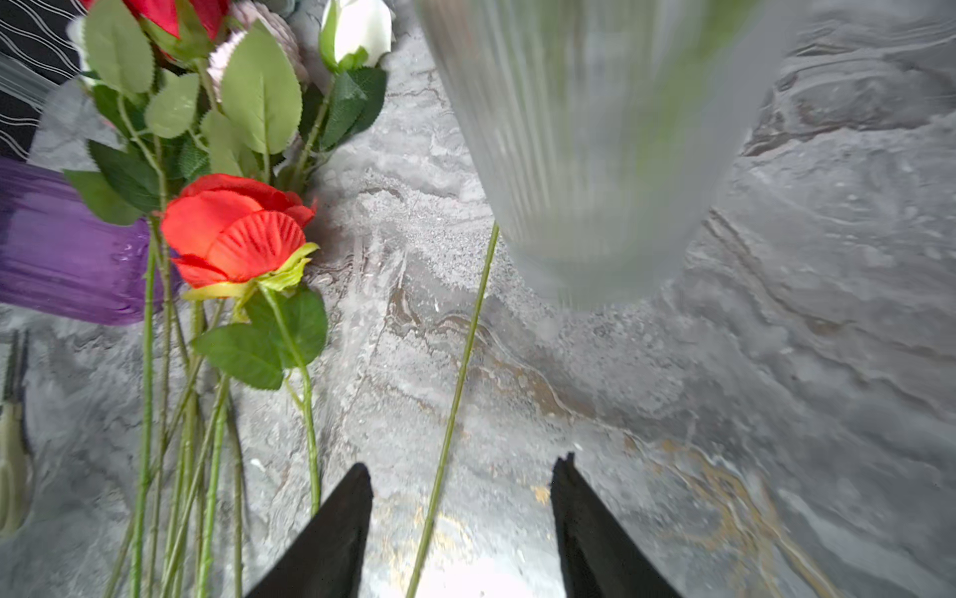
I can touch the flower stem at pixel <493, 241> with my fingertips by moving 21 millimeters to the right, 23 millimeters up and 126 millimeters forward.
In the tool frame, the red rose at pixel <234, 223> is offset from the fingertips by 121 millimeters to the left, 36 millimeters up and 119 millimeters forward.
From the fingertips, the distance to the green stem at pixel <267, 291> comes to 169 millimeters.
